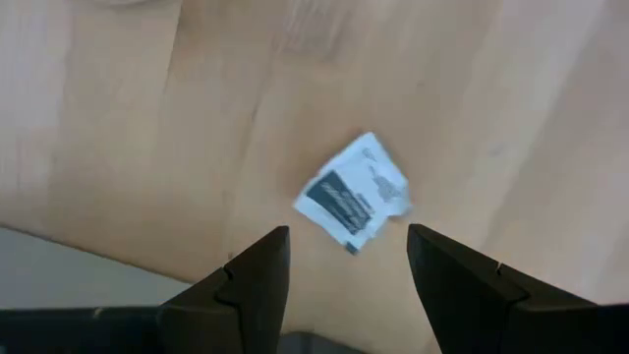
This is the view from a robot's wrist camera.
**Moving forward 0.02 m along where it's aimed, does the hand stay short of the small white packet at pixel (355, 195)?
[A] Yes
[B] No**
[A] Yes

